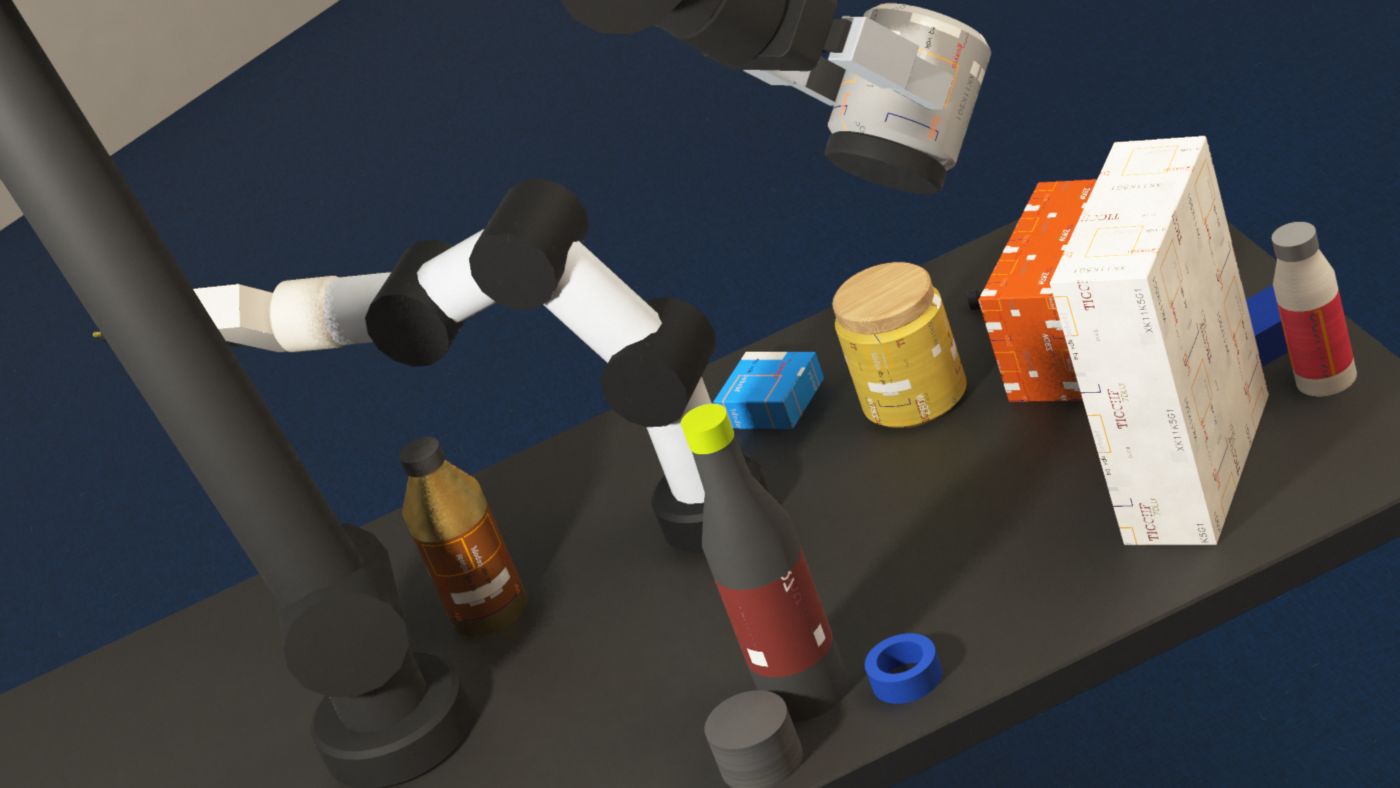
(1) Find the depth of the jar at [898, 345].
Solution: 2.09 m
(2) Find the depth of the box at [770, 389].
Solution: 2.19 m
(3) Find the depth of the point at [413, 749].
Solution: 1.96 m
(4) Find the depth of the bottle at [763, 575].
Solution: 1.83 m
